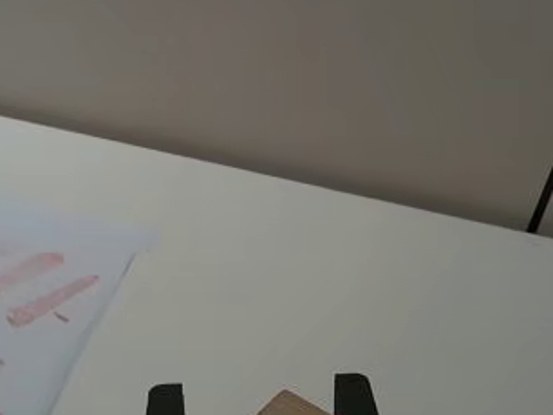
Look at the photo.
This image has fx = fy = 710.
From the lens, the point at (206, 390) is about 0.271 metres away.
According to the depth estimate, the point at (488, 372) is 0.294 metres from the camera.
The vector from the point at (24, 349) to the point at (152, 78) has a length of 0.167 metres.
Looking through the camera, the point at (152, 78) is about 0.379 metres away.
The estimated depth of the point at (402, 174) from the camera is 0.378 metres.
